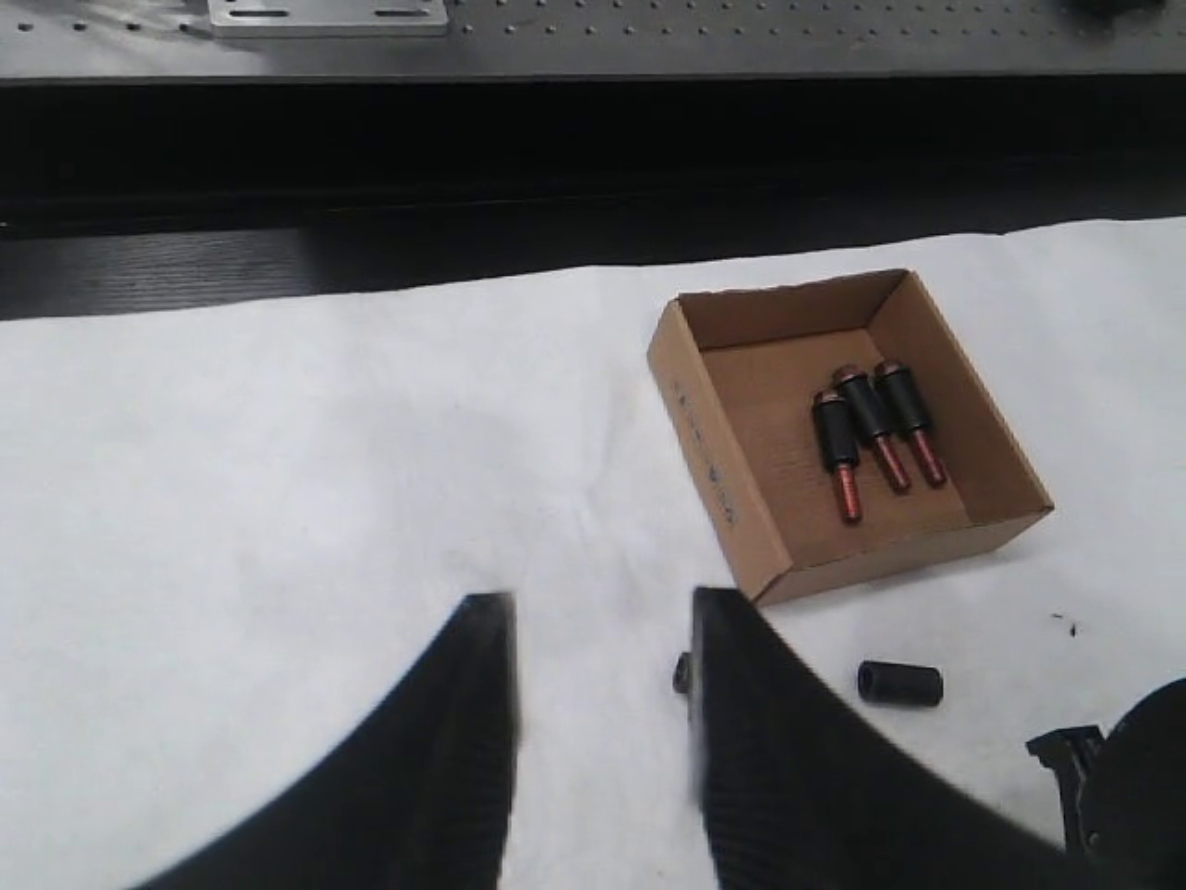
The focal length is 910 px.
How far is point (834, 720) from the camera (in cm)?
8.4
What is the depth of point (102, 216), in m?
0.486
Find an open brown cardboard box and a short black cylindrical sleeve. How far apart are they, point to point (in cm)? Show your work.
Open brown cardboard box: pixel (703, 436), depth ≈ 45.0 cm
Short black cylindrical sleeve: pixel (897, 683), depth ≈ 41.4 cm
Gap across the image ≈ 13.7 cm
Depth gap = 45.0 − 41.4 = 3.6 cm
Total distance = √(gap across the image² + depth gap²) = √(13.7² + 3.6²) = 14.2 cm
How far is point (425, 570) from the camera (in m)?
0.414
